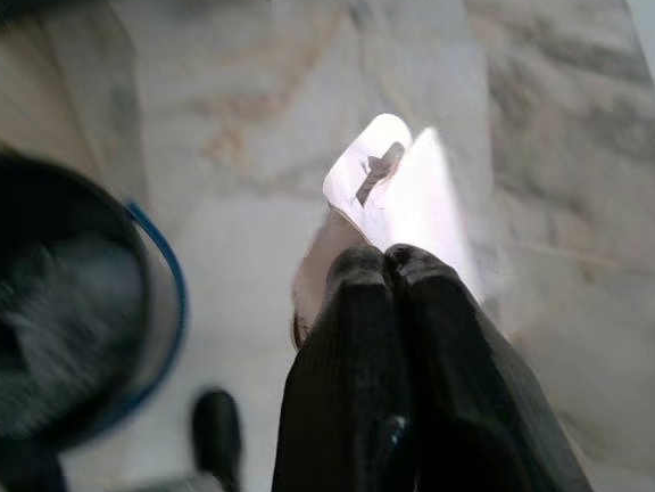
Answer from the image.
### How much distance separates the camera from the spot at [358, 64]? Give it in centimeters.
I'd say 79.4 centimeters.

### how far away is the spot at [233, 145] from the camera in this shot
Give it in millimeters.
The camera is 735 millimeters from the spot at [233, 145].

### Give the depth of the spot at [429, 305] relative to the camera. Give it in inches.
Somewhere near 2.6 inches.

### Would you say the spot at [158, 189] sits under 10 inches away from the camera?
no

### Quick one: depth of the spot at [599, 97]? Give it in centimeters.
Depth: 83.5 centimeters.

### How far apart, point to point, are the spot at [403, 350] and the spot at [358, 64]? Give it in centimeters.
Straight line: 80.3 centimeters.

